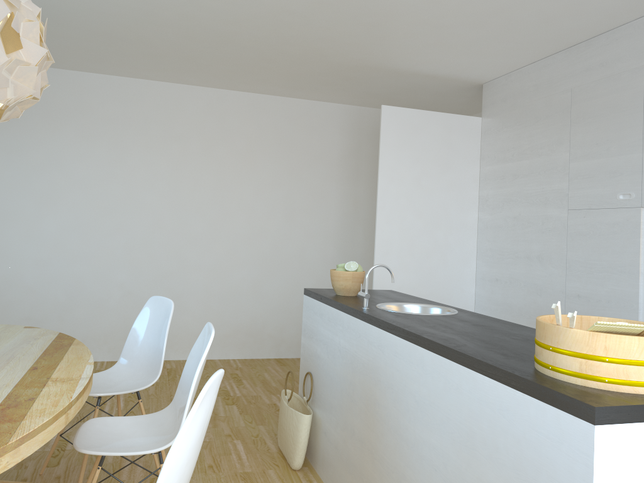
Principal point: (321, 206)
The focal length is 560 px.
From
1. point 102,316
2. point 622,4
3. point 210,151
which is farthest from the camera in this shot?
point 210,151

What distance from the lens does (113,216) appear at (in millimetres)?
5282

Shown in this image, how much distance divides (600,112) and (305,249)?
10.4 ft

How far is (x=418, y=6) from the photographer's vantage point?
11.1 ft

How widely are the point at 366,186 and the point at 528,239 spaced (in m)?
2.17

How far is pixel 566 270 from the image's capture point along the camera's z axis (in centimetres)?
382

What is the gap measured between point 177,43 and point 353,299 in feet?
8.25

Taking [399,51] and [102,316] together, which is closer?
[399,51]

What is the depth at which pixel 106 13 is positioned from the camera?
12.3ft

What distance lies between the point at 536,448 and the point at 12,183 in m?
5.01

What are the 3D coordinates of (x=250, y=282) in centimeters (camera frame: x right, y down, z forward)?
(-72, 77, 565)

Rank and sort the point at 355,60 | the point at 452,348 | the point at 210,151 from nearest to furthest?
the point at 452,348 < the point at 355,60 < the point at 210,151

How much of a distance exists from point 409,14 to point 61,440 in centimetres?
333

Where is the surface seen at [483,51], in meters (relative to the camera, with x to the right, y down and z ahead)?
(1.20, -1.15, 4.11)

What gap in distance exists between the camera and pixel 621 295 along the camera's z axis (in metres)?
3.37

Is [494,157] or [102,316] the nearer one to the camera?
[494,157]

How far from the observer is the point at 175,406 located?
94.6 inches

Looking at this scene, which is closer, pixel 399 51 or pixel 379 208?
pixel 399 51

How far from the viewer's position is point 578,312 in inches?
146

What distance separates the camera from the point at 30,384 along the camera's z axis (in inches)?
75.5

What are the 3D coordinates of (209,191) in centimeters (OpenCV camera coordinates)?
(-112, -15, 555)

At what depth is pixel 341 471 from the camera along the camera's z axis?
2.67 metres

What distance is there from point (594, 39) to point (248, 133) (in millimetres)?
3265
